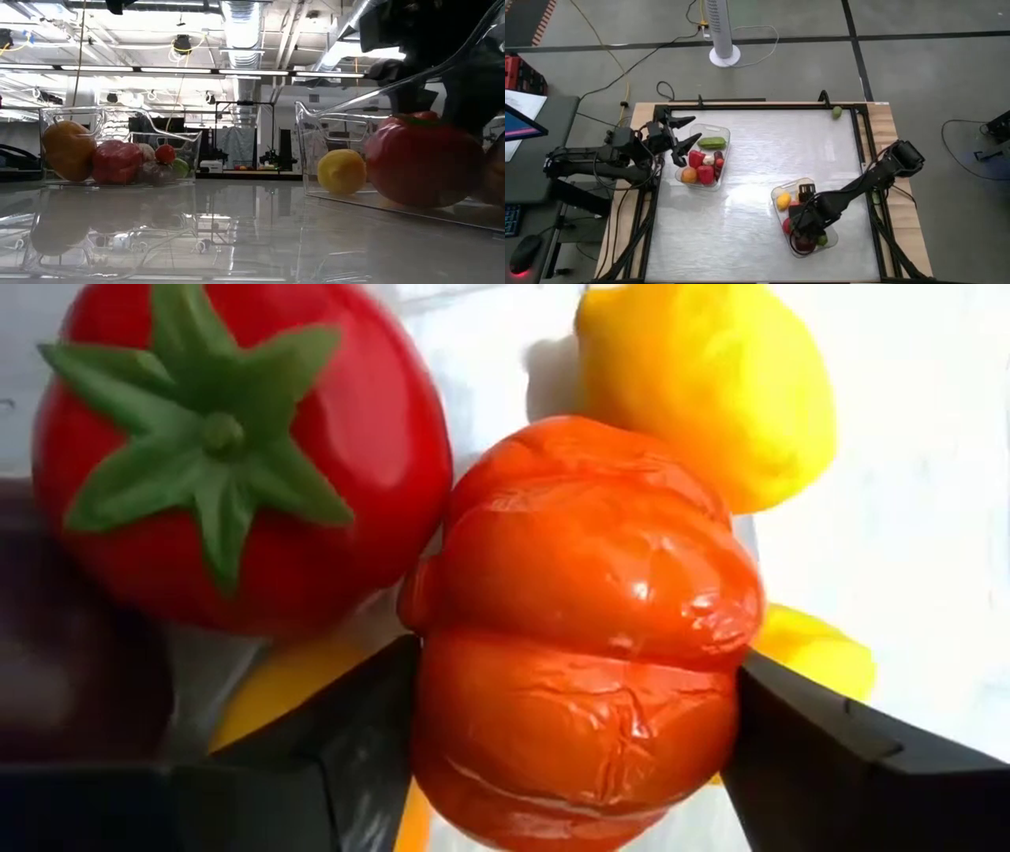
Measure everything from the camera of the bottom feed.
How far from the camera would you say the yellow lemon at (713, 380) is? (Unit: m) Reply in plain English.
Maybe 0.097 m.

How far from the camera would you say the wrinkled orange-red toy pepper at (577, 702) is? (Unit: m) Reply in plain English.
I'd estimate 0.071 m.

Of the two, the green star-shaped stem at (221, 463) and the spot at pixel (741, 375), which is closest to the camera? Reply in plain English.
I'd say the green star-shaped stem at (221, 463).

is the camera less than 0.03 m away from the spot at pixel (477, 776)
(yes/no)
No

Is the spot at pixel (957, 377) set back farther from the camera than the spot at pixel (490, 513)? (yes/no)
Yes

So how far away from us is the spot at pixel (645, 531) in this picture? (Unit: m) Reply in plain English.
That's 0.074 m.

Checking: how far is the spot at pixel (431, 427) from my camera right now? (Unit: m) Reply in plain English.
It's 0.086 m away.

